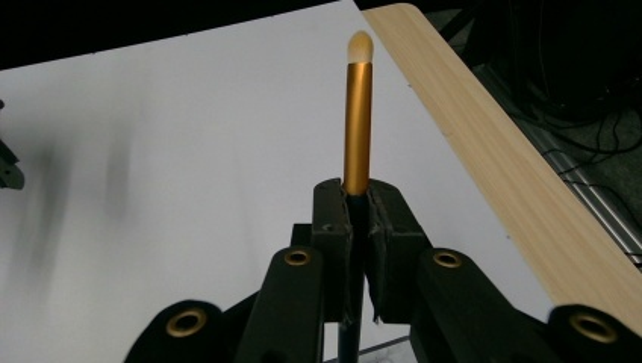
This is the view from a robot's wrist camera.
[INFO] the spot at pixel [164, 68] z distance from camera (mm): 424
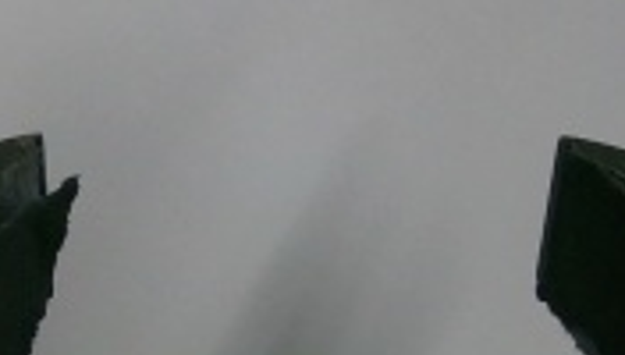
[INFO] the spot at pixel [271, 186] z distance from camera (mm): 192
